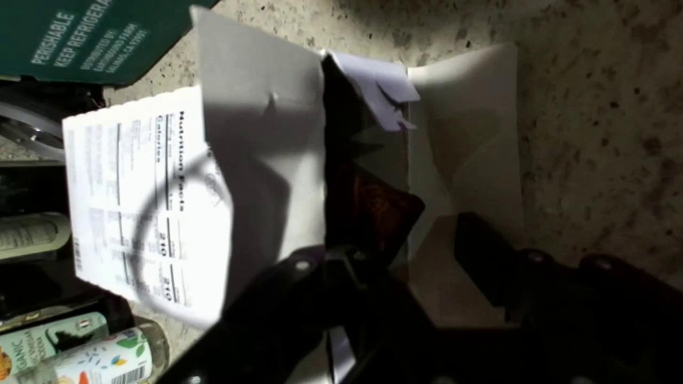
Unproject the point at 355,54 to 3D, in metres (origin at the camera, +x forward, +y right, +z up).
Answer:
(0.201, 0.006, 0.071)

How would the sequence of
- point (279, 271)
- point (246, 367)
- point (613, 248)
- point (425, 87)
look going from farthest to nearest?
point (425, 87), point (613, 248), point (279, 271), point (246, 367)

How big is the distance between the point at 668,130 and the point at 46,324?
0.437 metres

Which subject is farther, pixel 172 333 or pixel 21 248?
pixel 172 333

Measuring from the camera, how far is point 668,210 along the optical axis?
13.1 centimetres

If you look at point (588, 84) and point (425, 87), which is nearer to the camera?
point (588, 84)

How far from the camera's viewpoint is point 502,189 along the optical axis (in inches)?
6.42

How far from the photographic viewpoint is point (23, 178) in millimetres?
367

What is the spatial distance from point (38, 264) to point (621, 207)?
0.391m

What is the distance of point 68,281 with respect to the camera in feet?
1.120

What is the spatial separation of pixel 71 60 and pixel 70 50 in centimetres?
1.2

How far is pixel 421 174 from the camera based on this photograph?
0.184 metres

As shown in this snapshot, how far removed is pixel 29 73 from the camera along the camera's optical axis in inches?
10.68

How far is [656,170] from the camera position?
0.435ft

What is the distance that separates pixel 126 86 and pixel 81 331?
22.4 cm

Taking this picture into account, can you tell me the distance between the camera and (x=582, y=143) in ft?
0.475

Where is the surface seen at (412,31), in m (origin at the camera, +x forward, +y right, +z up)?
(0.182, 0.031, 0.075)
